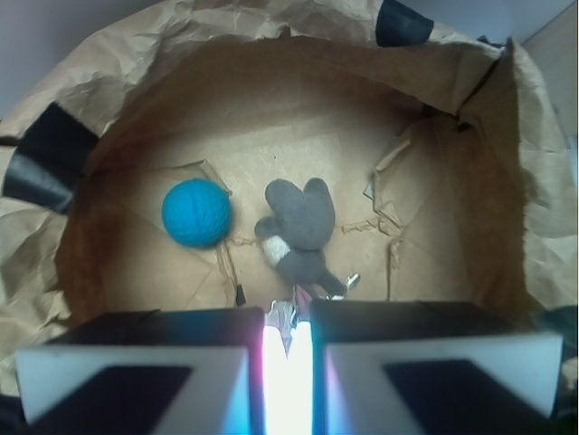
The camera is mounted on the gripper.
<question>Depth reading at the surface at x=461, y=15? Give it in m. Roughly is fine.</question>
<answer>Roughly 0.20m</answer>
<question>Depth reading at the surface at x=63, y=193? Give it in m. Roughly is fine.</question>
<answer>Roughly 0.11m</answer>
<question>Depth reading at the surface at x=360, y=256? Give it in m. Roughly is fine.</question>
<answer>Roughly 0.20m</answer>
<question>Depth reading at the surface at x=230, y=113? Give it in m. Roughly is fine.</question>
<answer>Roughly 0.19m</answer>
